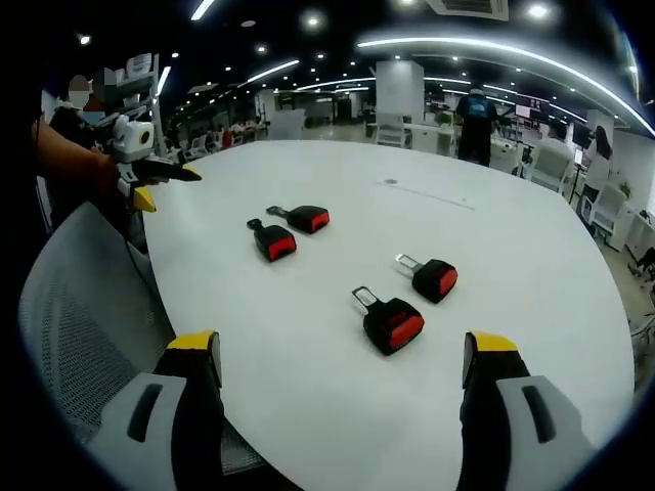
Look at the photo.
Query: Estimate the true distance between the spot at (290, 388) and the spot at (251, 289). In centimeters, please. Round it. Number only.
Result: 15
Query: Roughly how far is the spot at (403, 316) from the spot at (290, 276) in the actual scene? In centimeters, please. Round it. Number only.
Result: 16
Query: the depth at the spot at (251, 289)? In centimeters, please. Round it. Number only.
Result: 27
